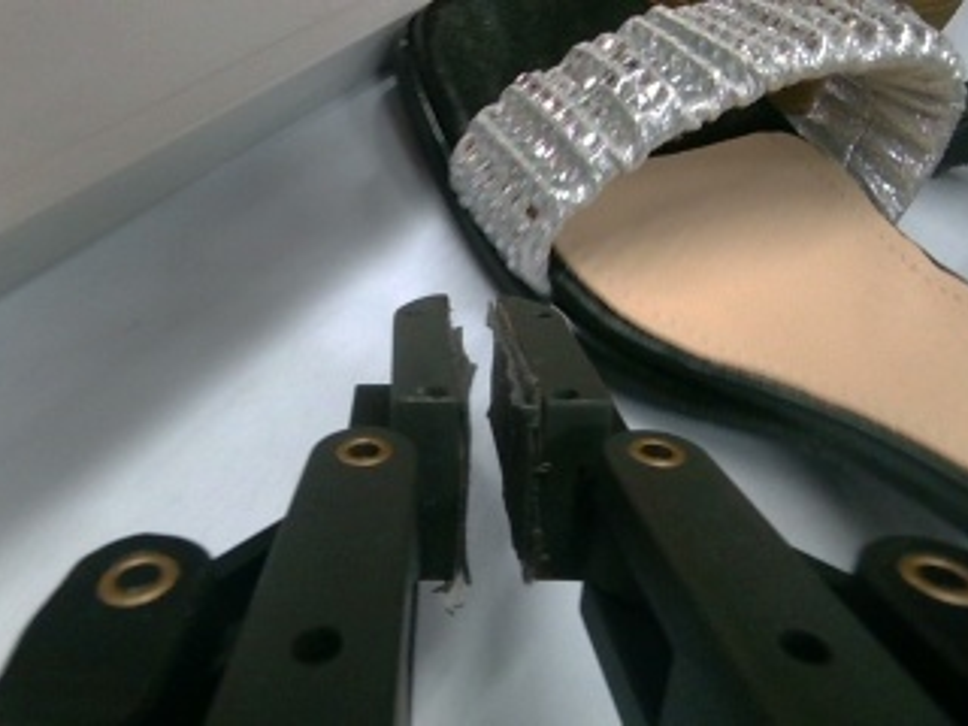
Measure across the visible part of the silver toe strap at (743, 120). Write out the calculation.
Physical span ≈ 9.9 cm
Edge pixels: (453, 181), (960, 75)
Span in pixels = √((960 − 453)² + (181 − 75)²) = 518 px
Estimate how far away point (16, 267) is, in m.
0.116
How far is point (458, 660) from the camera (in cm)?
10.2
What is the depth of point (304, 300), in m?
0.127
